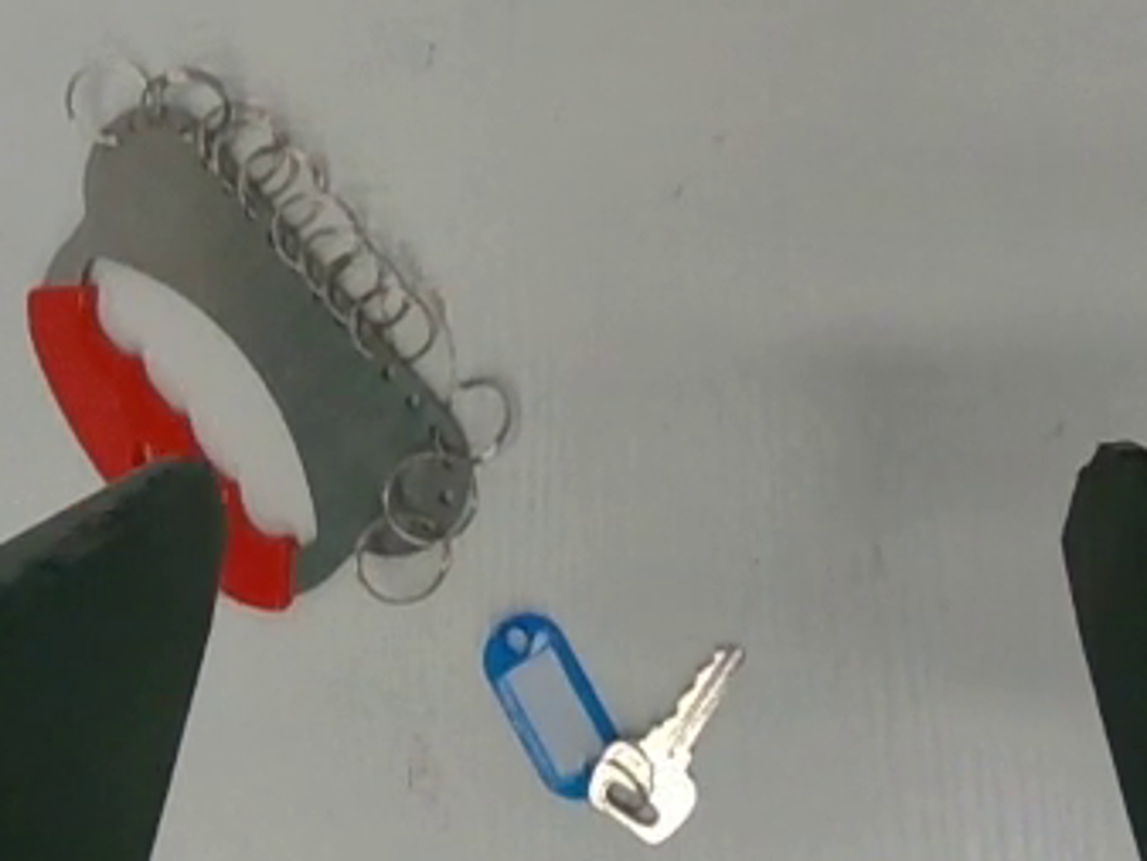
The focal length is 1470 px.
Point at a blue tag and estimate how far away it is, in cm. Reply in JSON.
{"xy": [546, 692], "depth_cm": 36.9}
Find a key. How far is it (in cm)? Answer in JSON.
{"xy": [644, 787], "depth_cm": 36.1}
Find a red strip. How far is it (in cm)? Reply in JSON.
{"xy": [114, 372], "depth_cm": 41.0}
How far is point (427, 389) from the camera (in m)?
0.382
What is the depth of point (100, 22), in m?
0.420
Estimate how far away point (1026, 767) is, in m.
0.337
